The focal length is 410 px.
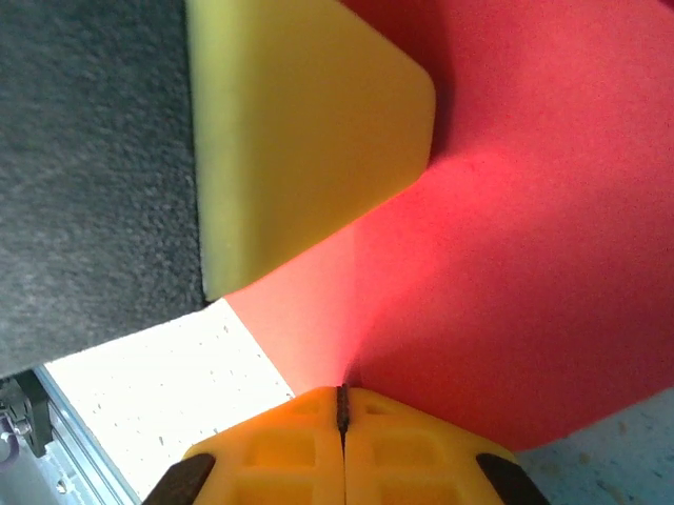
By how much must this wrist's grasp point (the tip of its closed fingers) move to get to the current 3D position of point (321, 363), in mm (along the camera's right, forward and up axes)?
(-5, 4, 10)

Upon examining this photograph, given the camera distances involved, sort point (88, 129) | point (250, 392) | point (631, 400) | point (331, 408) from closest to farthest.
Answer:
point (88, 129) < point (631, 400) < point (331, 408) < point (250, 392)

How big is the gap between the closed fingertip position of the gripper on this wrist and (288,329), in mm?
23

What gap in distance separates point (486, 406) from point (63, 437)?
30.8 centimetres

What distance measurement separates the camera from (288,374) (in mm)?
106

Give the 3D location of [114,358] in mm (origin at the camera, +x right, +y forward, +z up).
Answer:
(-99, 181, -45)

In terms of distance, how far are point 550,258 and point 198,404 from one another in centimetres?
12.5

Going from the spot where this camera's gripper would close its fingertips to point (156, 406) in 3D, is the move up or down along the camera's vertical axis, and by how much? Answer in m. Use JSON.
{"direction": "down", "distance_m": 0.026}

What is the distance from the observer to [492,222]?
0.06m

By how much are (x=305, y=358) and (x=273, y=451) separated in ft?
0.10

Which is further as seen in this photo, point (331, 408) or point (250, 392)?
point (250, 392)

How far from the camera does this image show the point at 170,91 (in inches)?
1.40

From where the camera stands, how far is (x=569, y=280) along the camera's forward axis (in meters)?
0.06

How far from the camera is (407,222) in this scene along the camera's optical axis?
0.07 meters

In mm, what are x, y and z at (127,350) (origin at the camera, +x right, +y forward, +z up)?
(-87, 168, -39)

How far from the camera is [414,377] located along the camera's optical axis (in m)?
0.08

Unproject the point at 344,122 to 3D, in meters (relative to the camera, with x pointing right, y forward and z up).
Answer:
(0.001, 0.047, 0.015)

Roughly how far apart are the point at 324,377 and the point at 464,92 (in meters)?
0.07

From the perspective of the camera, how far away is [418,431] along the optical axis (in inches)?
2.73

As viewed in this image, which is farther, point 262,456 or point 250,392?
point 250,392

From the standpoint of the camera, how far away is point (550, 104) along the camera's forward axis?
55 millimetres

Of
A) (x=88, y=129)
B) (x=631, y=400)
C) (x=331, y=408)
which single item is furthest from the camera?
(x=331, y=408)

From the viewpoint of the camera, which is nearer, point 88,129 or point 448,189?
point 88,129

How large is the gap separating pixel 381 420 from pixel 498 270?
0.03m

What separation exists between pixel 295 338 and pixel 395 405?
0.104 ft

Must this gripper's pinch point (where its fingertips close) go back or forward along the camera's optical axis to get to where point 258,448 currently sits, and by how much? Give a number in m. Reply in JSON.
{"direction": "back", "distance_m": 0.025}

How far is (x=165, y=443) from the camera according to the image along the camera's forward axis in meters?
0.17
